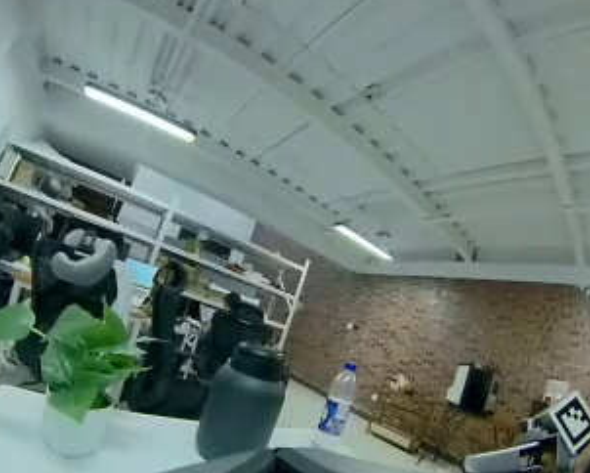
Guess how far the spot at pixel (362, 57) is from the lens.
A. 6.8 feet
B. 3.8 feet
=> A.
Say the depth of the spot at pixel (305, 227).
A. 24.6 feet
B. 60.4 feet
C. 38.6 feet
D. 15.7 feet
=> D.
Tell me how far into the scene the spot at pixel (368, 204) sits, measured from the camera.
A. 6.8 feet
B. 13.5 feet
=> B.
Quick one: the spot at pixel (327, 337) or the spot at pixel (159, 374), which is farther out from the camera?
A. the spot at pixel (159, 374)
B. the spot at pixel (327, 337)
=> B.
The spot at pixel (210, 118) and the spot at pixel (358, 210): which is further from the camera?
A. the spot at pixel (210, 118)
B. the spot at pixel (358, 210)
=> B.
